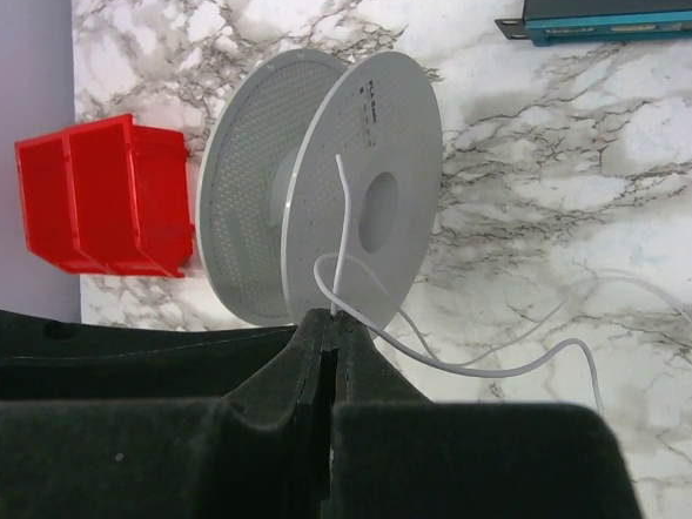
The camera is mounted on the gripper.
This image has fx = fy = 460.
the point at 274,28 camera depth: 462mm
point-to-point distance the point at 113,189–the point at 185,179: 99mm
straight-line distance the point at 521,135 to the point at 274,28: 272mm
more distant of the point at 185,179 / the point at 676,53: the point at 185,179
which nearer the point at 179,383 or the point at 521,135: the point at 179,383
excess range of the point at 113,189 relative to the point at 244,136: 301mm
